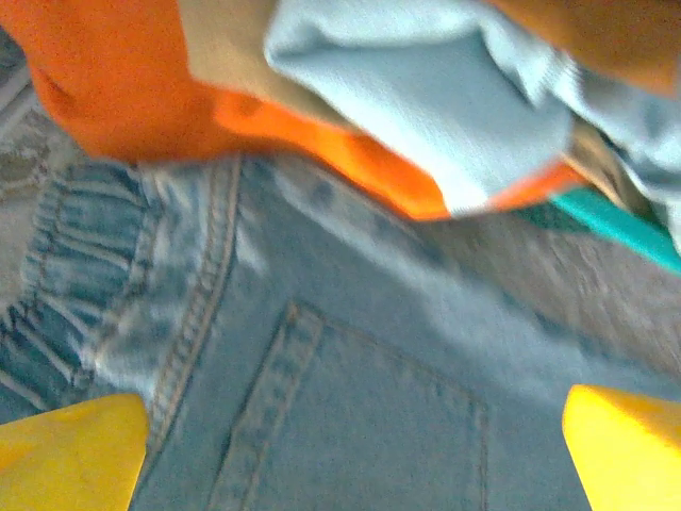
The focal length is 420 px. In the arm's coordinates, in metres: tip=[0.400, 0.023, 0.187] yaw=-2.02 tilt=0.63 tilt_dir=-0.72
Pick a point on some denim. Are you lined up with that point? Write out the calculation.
Denim: at (317, 362)
Spot straight below the gripper: (300, 358)
Offset right in the image: about 0.011 m
Offset up in the image: about -0.004 m
Image right, in the arm's axes = (cos(yaw), sin(yaw)) = (cos(-2.02), sin(-2.02)) = (-0.434, -0.901)
Image up, in the arm's axes = (-sin(yaw), cos(yaw)) = (0.901, -0.434)
Move = offset right * image right + offset up * image up = 0.011 * (-0.434, -0.901) + (-0.004) * (0.901, -0.434) = (-0.008, -0.008) m
Goal = tip + move = (0.400, 0.023) + (-0.008, -0.008) = (0.392, 0.015) m
Length of the move = sqrt((-0.008)^2 + (-0.008)^2) = 0.011 m
Lined up (within 0.02 m)? 0.011 < 0.02, so yes
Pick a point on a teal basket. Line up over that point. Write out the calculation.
Teal basket: at (580, 210)
Spot straight below the gripper: (300, 358)
Offset right in the image: about 0.114 m
Offset up in the image: about 0.067 m
Image right, in the arm's axes = (cos(yaw), sin(yaw)) = (cos(-2.02), sin(-2.02)) = (-0.434, -0.901)
Image up, in the arm's axes = (-sin(yaw), cos(yaw)) = (0.901, -0.434)
Move = offset right * image right + offset up * image up = 0.114 * (-0.434, -0.901) + 0.067 * (0.901, -0.434) = (0.011, -0.132) m
Goal = tip + move = (0.400, 0.023) + (0.011, -0.132) = (0.411, -0.109) m
Length of the move = sqrt(0.011^2 + (-0.132)^2) = 0.132 m
Already lined up (within 0.02 m)? 0.132 >= 0.02, so no
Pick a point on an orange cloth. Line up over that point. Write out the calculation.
Orange cloth: at (112, 80)
Spot straight below the gripper: (300, 358)
Offset right in the image: about -0.086 m
Offset up in the image: about 0.121 m
Image right, in the arm's axes = (cos(yaw), sin(yaw)) = (cos(-2.02), sin(-2.02)) = (-0.434, -0.901)
Image up, in the arm's axes = (-sin(yaw), cos(yaw)) = (0.901, -0.434)
Move = offset right * image right + offset up * image up = -0.086 * (-0.434, -0.901) + 0.121 * (0.901, -0.434) = (0.146, 0.025) m
Goal = tip + move = (0.400, 0.023) + (0.146, 0.025) = (0.546, 0.048) m
Length of the move = sqrt(0.146^2 + 0.025^2) = 0.148 m
Already lined up (within 0.02 m)? 0.148 >= 0.02, so no
